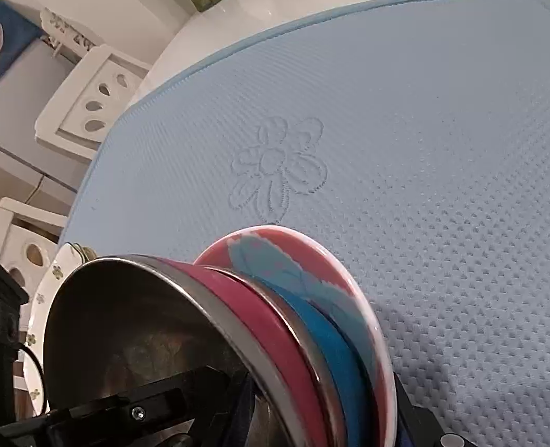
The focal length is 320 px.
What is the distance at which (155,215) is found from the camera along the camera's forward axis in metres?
0.280

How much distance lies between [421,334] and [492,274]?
0.134ft

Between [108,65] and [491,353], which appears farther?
[108,65]

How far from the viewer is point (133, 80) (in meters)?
0.779

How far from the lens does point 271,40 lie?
350mm

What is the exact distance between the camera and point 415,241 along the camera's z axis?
140mm

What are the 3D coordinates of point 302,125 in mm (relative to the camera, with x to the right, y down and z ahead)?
(18, -72, 227)

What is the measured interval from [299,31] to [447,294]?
332 mm

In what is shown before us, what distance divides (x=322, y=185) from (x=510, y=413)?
0.153 meters

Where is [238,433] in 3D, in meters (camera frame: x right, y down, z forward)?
(-0.012, 0.059, 0.077)

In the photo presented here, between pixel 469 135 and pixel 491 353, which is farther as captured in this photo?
pixel 469 135

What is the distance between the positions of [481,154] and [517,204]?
36mm

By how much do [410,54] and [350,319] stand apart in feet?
0.717

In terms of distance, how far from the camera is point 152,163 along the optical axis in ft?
1.114

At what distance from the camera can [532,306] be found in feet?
0.315

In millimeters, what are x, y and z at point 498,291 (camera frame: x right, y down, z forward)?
(92, 24, 107)

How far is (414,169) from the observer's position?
0.524 ft

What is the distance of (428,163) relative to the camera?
0.514ft

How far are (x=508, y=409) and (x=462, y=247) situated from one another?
7.3 centimetres

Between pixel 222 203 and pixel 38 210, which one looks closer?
pixel 222 203

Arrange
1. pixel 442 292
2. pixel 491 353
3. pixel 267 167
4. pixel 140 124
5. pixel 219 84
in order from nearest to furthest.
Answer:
pixel 491 353
pixel 442 292
pixel 267 167
pixel 219 84
pixel 140 124

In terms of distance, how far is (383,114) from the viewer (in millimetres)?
192

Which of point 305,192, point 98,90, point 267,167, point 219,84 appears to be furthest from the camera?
point 98,90
